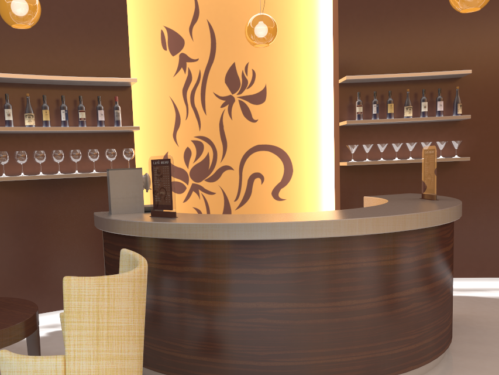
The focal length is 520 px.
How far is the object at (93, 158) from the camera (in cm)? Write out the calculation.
Edge pixels: (93, 149), (93, 173)
Physical span ≈ 22.8 cm
Span in pixels = 173 - 149 = 24 px
Distance from the camera = focal length × physical span / span in pixels = 520 × 22.8 / 24 = 494.0 cm
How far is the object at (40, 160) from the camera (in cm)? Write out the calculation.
Edge pixels: (39, 150), (39, 175)
Physical span ≈ 22.6 cm
Span in pixels = 175 - 150 = 25 px
Distance from the camera = focal length × physical span / span in pixels = 520 × 22.6 / 25 = 470.1 cm
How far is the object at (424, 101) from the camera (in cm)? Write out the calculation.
Edge pixels: (423, 89), (423, 117)
Physical span ≈ 29.6 cm
Span in pixels = 117 - 89 = 28 px
Distance from the camera = focal length × physical span / span in pixels = 520 × 29.6 / 28 = 549.7 cm
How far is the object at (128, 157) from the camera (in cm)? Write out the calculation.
Edge pixels: (128, 147), (129, 167)
Physical span ≈ 19.6 cm
Span in pixels = √((129 - 128)² + (167 - 147)²) = 20 px
Distance from the camera = focal length × physical span / span in pixels = 520 × 19.6 / 20 = 509.6 cm
